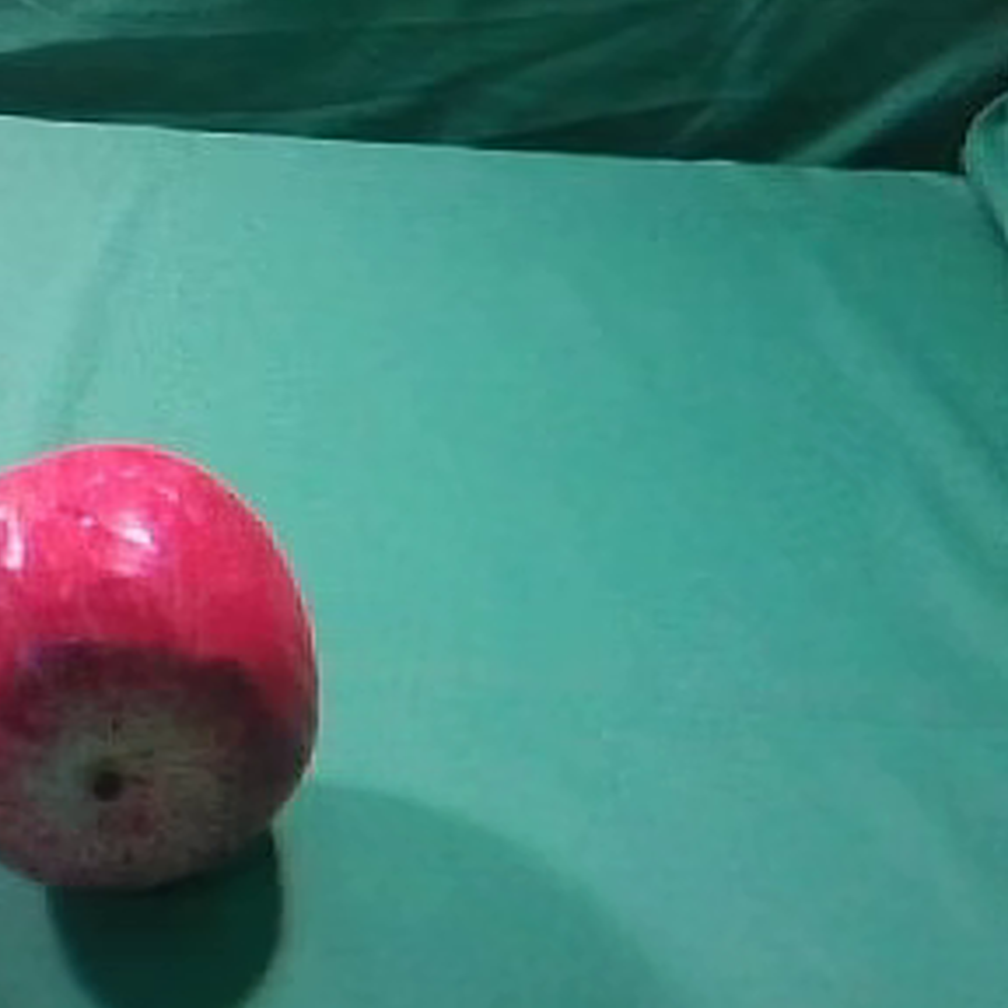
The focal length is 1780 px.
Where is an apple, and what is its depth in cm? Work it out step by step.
Location: (106, 638)
Opposite edges: (45, 455), (173, 881)
Size in pixels = √((173 - 45)² + (881 - 455)²) = 445 px
Physical size ≈ 8.0 cm
Depth = focal length × physical size / size in pixels = 1780 × 8.0 / 445 = 32.0 cm
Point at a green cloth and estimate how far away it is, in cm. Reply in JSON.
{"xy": [869, 817], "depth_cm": 37.2}
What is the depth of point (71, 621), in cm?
29.7
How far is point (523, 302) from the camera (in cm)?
57.4
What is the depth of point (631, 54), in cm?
69.5
